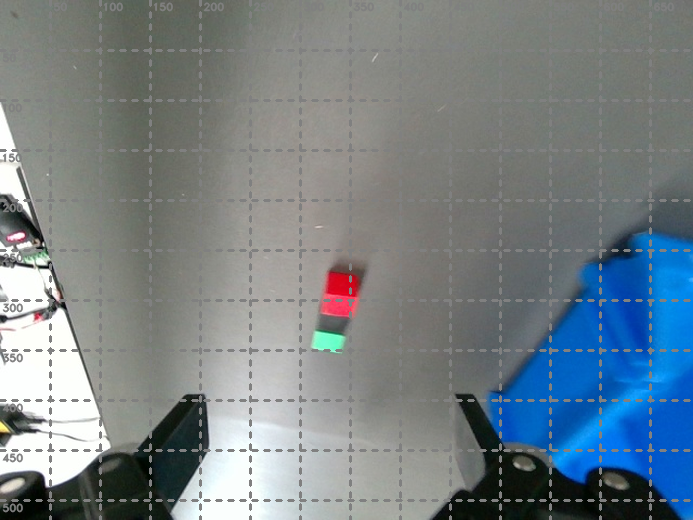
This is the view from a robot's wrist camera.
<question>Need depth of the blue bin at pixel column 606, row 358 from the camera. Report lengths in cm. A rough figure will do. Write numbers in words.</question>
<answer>Forty centimetres.</answer>
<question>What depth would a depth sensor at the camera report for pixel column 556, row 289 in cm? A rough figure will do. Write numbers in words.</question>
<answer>Forty-eight centimetres.</answer>
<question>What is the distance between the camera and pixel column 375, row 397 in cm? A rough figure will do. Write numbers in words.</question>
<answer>Sixty-five centimetres.</answer>
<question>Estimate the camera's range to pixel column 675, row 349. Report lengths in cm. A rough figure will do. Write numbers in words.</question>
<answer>Thirty-five centimetres.</answer>
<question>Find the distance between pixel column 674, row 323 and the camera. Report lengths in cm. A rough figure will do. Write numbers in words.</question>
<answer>Thirty-five centimetres.</answer>
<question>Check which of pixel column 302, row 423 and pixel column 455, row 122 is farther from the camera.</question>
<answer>Pixel column 302, row 423.</answer>
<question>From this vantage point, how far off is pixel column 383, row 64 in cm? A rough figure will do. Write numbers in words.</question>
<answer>Thirty-three centimetres.</answer>
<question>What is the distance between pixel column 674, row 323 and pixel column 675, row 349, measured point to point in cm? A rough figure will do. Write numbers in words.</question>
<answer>Two centimetres.</answer>
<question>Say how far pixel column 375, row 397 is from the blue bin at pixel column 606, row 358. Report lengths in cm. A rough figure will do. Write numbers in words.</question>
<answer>Thirty-five centimetres.</answer>
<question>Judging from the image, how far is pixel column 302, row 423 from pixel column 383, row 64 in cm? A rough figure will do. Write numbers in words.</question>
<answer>Fifty-nine centimetres.</answer>
